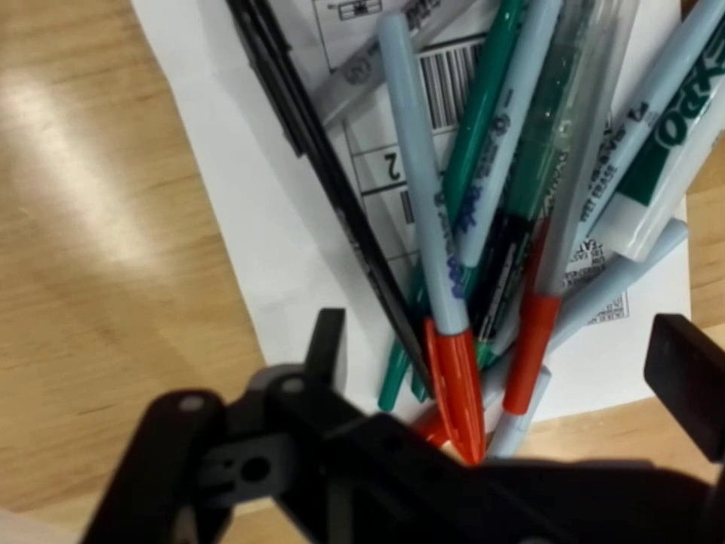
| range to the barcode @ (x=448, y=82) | 164 mm |
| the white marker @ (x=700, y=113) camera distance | 157 mm |
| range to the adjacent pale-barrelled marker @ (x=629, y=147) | 166 mm |
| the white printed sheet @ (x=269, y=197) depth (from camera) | 173 mm |
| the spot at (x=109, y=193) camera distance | 171 mm |
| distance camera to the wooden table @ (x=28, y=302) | 181 mm |
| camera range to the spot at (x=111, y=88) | 161 mm |
